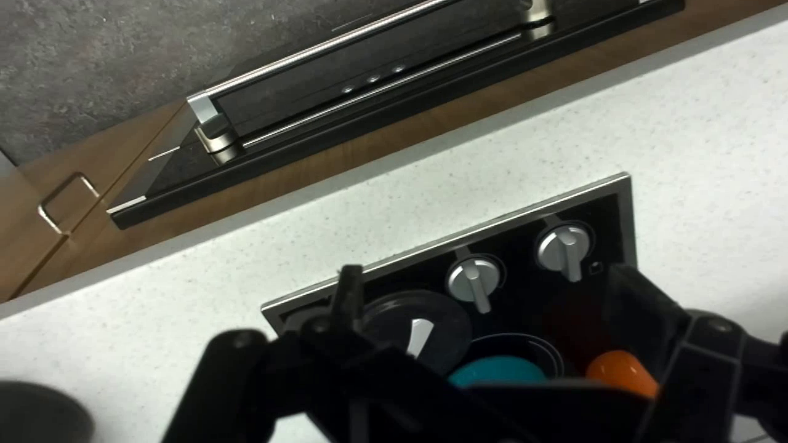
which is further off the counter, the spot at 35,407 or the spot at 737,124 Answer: The spot at 35,407.
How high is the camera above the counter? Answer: About 28.2 cm.
